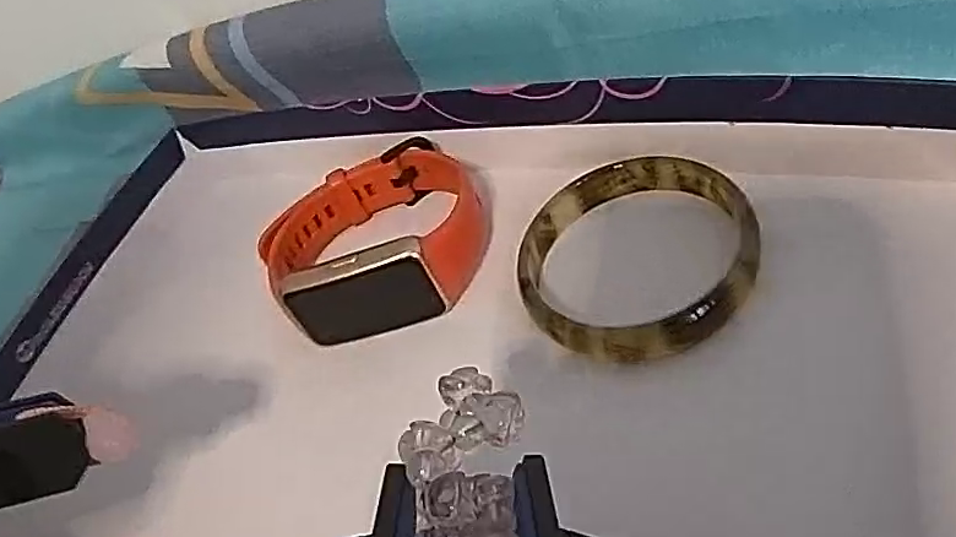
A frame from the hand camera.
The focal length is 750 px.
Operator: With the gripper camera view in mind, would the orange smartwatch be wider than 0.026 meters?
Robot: yep
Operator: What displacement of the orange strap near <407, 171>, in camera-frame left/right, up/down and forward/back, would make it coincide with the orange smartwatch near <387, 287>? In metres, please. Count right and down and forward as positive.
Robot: -0.003, +0.037, -0.034
